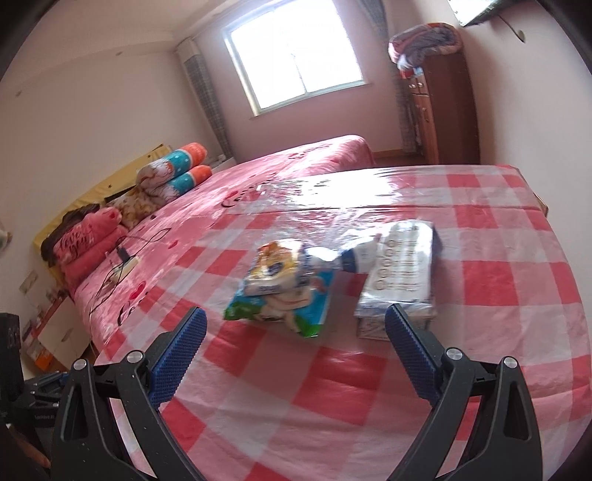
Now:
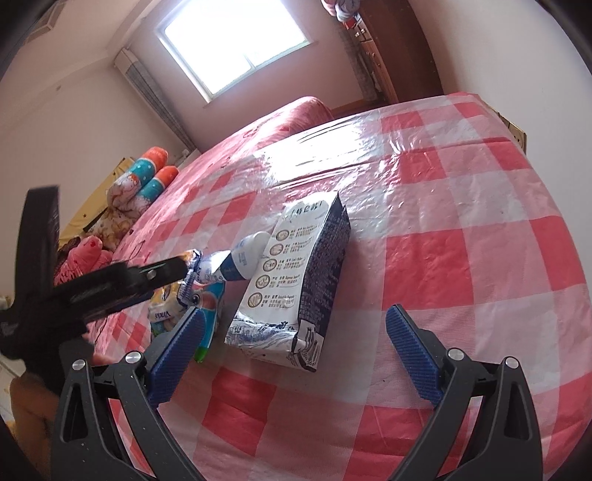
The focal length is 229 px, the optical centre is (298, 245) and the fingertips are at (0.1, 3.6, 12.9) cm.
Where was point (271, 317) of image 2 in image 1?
[400, 296]
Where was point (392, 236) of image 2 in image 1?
[465, 260]
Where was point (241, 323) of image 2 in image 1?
[373, 300]
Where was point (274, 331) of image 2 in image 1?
[409, 304]
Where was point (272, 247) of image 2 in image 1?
[385, 250]
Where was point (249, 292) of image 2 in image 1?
[373, 279]
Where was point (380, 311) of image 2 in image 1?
[463, 305]
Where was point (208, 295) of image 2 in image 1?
[319, 279]
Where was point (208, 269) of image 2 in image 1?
[319, 257]
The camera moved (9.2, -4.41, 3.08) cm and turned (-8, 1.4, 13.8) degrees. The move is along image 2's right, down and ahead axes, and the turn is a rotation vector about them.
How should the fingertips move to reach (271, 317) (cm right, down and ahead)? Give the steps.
Same point in image 1: (400, 296)
Lens distortion: too large to triangulate
Depth ≈ 12.8 cm
Right of the camera ≈ -1.6 cm
Down from the camera ≈ 4.2 cm
Offset = (right, down, depth) − fingertips = (-1.6, 4.2, 12.8) − (0.1, 3.6, 12.9) = (-1.7, 0.6, -0.1) cm
Is that point where the fingertips would close? yes
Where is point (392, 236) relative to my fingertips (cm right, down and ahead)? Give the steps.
Same point in image 1: (465, 260)
Lens distortion: too large to triangulate
Depth ≈ 15.5 cm
Right of the camera ≈ 6.7 cm
Down from the camera ≈ -0.6 cm
Offset = (right, down, depth) − fingertips = (6.7, -0.6, 15.5) − (0.1, 3.6, 12.9) = (6.6, -4.2, 2.6) cm
Is that point where the fingertips would close? no
